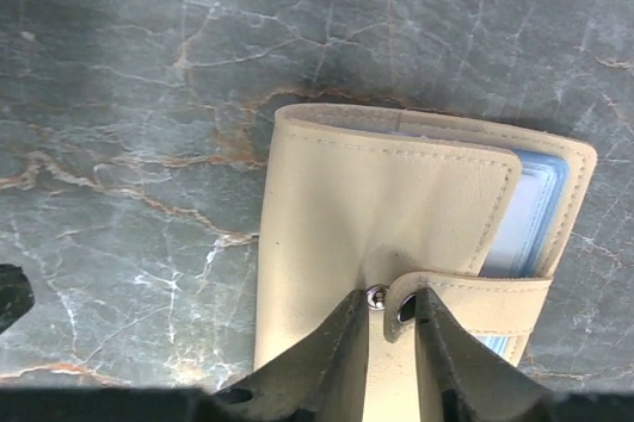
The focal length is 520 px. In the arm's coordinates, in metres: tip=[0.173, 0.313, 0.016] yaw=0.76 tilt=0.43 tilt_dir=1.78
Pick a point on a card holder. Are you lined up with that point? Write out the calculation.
Card holder: at (391, 216)
Going straight down, the gripper lands at: (387, 298)
Offset right in the image ~ 0.001 m
Offset up in the image ~ 0.026 m
Image right, in the arm's axes = (cos(yaw), sin(yaw)) = (cos(0.76), sin(0.76)) = (0.725, 0.689)
Image up, in the arm's axes = (-sin(yaw), cos(yaw)) = (-0.689, 0.725)
Move = offset right * image right + offset up * image up = 0.001 * (0.725, 0.689) + 0.026 * (-0.689, 0.725) = (-0.017, 0.020) m
Goal = tip + move = (0.173, 0.313) + (-0.017, 0.020) = (0.156, 0.333) m
Distance to move = sqrt((-0.017)**2 + 0.020**2) = 0.026 m
Lined up (within 0.02 m)? 0.026 >= 0.02, so no
